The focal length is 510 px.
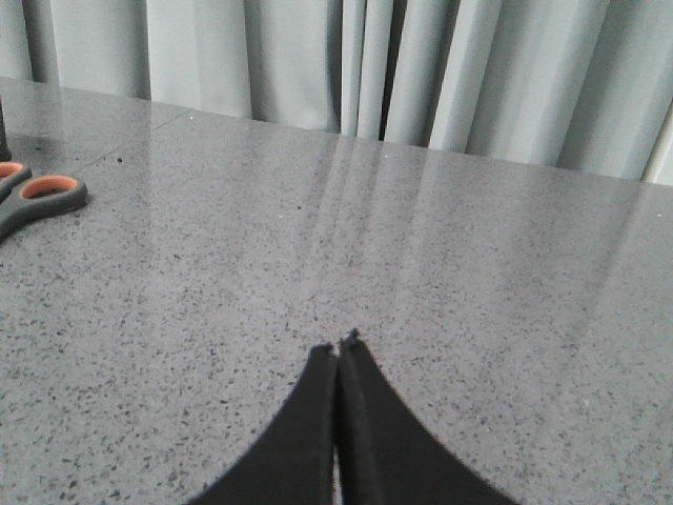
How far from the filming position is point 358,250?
358mm

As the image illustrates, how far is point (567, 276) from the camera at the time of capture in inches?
14.38

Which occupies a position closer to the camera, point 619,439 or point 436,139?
point 619,439

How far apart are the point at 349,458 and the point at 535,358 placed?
8.50 inches

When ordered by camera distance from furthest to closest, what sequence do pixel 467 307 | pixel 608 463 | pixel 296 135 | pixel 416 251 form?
pixel 296 135 > pixel 416 251 > pixel 467 307 > pixel 608 463

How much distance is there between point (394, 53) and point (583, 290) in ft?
1.325

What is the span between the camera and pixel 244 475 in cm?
6.7

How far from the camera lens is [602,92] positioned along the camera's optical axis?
2.032ft

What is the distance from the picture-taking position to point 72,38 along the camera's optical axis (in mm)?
644

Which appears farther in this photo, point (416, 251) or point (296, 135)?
point (296, 135)

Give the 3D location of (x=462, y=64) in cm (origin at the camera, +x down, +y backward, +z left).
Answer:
(-20.7, -60.8, -14.3)

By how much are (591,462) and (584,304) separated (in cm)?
13.9

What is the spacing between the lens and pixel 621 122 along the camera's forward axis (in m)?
0.621

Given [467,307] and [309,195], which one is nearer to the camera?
[467,307]

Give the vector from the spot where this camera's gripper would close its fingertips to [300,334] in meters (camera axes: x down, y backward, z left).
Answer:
(0.016, -0.147, 0.021)

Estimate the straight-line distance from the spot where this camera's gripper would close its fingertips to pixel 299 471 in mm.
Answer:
50

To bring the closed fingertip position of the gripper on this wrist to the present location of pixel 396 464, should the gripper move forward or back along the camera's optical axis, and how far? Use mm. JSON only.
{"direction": "back", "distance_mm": 49}

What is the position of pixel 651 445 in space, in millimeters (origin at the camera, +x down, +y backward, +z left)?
(89, -226, -136)

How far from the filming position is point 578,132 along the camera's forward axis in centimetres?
64.2

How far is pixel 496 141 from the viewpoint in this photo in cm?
66.6

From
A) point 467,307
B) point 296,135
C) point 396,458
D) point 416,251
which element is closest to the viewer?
point 396,458

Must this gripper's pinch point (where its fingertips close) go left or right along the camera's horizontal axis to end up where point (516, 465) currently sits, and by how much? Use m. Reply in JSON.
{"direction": "right", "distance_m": 0.069}

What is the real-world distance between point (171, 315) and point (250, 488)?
214 mm

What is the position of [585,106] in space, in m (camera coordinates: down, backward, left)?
(-0.163, -0.628, -0.296)

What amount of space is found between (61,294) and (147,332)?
5.7 centimetres

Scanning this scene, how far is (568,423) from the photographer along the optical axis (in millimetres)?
232
